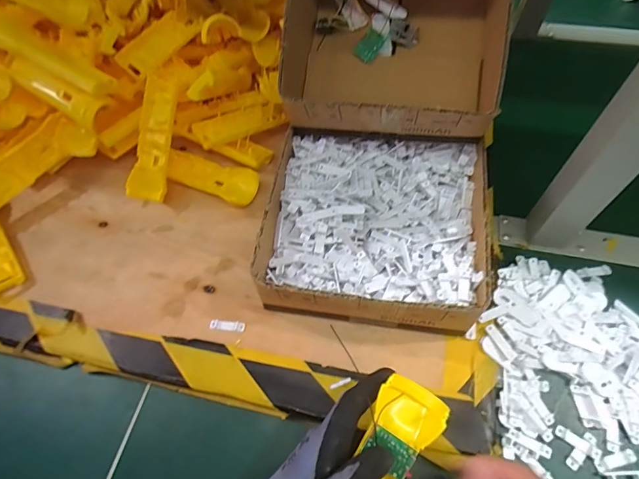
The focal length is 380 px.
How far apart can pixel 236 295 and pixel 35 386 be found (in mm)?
223

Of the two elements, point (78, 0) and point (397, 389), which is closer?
point (397, 389)

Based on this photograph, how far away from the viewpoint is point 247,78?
0.585m

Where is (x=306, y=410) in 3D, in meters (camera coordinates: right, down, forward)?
(-0.012, 0.162, 0.353)

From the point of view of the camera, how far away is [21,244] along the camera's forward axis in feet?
1.478

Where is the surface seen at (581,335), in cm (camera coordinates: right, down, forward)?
(26.1, 9.6, 37.6)

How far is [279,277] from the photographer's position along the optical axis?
37.9 centimetres

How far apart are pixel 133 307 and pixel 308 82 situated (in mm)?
330

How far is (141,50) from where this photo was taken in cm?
50.1

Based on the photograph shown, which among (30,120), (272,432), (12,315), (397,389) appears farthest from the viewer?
(30,120)

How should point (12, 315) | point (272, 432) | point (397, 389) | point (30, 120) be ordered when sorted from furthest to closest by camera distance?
point (30, 120) > point (12, 315) > point (272, 432) > point (397, 389)

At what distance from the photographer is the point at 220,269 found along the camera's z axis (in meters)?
0.433

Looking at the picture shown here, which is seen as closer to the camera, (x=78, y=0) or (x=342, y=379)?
(x=342, y=379)

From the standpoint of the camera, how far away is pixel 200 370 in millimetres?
378

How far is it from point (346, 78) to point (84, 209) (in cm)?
36.6

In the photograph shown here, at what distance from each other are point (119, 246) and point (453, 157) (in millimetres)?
404

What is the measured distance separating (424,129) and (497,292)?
18.9cm

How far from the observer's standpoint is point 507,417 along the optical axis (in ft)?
1.155

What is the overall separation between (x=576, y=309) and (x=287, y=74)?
384 millimetres

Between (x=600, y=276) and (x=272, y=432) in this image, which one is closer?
(x=272, y=432)

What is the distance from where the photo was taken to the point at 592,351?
1.208 feet

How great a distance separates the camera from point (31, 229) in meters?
0.464

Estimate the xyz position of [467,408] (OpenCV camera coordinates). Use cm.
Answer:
(13.7, 15.7, 34.7)
